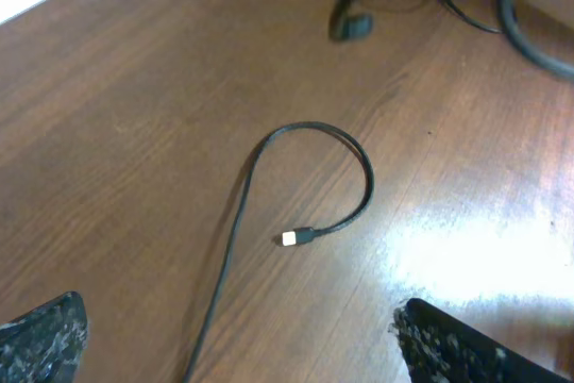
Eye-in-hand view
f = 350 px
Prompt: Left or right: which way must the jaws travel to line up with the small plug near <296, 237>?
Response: right

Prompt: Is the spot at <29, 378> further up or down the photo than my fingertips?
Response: down

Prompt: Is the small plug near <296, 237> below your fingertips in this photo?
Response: no

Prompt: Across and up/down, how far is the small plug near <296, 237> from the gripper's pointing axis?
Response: 46 mm to the right, 121 mm down

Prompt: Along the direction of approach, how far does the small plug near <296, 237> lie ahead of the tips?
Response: 220 mm

